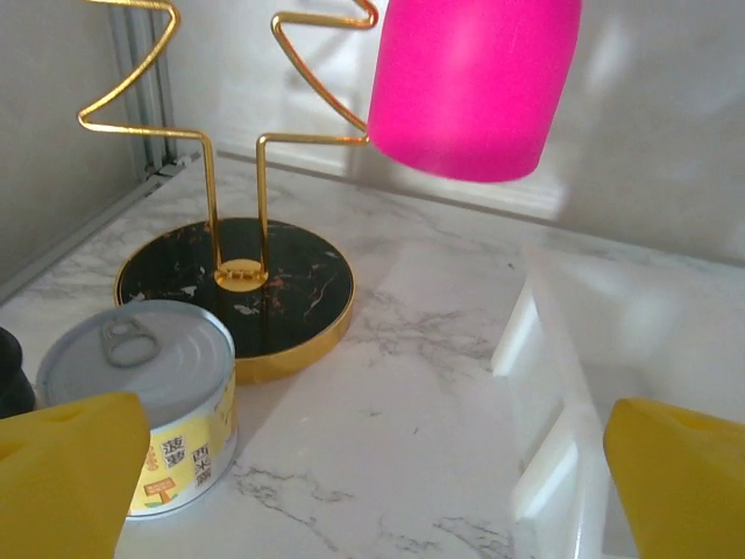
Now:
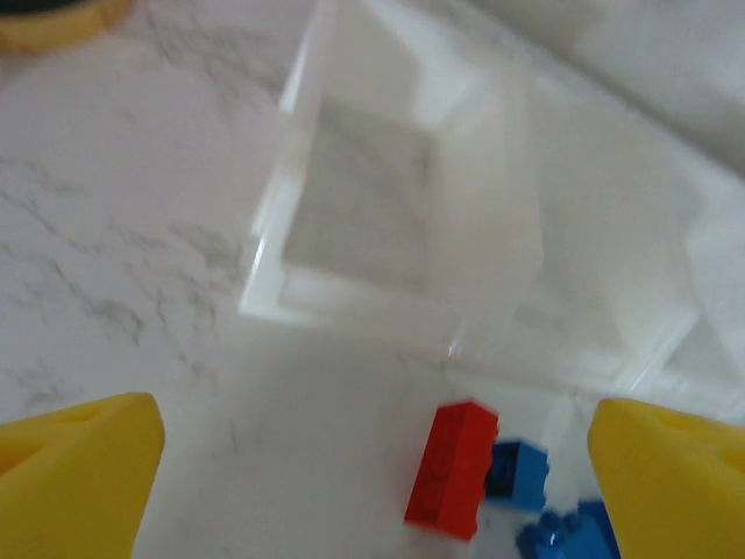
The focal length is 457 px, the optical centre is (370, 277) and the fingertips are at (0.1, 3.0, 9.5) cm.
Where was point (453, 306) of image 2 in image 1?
out of view
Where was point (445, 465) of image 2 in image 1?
out of view
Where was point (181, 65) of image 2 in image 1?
[399, 355]
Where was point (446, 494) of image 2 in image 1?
out of view
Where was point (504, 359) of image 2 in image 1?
out of view
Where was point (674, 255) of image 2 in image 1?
out of view
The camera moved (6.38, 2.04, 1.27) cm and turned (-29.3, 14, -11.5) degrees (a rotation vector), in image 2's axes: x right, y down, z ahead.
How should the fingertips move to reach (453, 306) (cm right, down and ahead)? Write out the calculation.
Same point in image 1: out of view, so can't triangulate
Estimated depth ≈ 22.9 cm
Right of the camera = (x − centre x) × depth / focal length = (453 − 370) × 22.9 / 457 = 4.2 cm
Down from the camera = (y − centre y) × depth / focal length = (306 − 277) × 22.9 / 457 = 1.5 cm
Offset = (right, down, depth) − fingertips = (4.2, 1.5, 22.9) − (0.1, 3.0, 9.5) = (4.1, -1.5, 13.4) cm
Between the fingers? no
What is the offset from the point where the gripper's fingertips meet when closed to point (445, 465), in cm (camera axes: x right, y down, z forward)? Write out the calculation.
Same point in image 1: out of view, so can't triangulate
Estimated depth ≈ 22.2 cm
Right of the camera = (x − centre x) × depth / focal length = (445 − 370) × 22.2 / 457 = 3.6 cm
Down from the camera = (y − centre y) × depth / focal length = (465 − 277) × 22.2 / 457 = 9.1 cm
Offset = (right, down, depth) − fingertips = (3.6, 9.1, 22.2) − (0.1, 3.0, 9.5) = (3.5, 6.1, 12.7) cm
Between the fingers? no
